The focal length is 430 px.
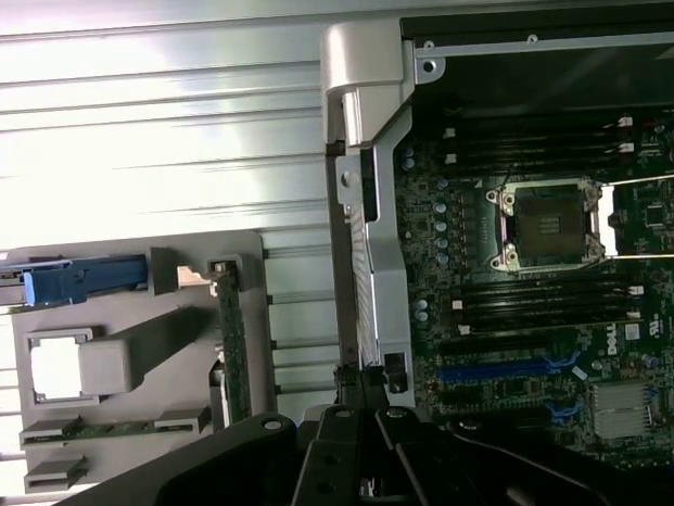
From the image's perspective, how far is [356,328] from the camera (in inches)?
13.99

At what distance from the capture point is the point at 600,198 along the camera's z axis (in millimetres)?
347

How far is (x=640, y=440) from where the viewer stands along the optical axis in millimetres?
358

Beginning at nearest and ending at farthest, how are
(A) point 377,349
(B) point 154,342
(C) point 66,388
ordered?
1. (A) point 377,349
2. (B) point 154,342
3. (C) point 66,388

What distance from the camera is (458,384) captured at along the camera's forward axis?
355 millimetres

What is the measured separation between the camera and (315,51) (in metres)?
0.363

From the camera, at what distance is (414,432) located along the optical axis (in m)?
0.101

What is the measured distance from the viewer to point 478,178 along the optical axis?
351 mm

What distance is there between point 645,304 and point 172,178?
416mm

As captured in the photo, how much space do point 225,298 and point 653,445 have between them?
0.378m

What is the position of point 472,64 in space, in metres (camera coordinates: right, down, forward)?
(0.069, -0.096, 0.218)

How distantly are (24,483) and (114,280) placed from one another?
0.206 meters

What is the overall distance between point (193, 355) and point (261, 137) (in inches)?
7.70

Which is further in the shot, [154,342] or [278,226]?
[278,226]

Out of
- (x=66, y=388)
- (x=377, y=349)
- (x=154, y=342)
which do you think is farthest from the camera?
(x=66, y=388)

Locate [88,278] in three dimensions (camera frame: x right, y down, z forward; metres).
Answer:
(-0.146, 0.015, 0.249)

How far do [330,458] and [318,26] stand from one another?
0.362 metres

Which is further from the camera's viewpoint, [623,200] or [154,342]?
[623,200]

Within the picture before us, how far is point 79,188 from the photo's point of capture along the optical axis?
36.7 cm

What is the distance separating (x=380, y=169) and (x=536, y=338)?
0.742ft

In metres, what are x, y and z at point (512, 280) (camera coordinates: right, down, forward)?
(0.145, 0.023, 0.352)

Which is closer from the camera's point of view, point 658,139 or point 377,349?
point 377,349

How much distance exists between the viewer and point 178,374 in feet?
1.198
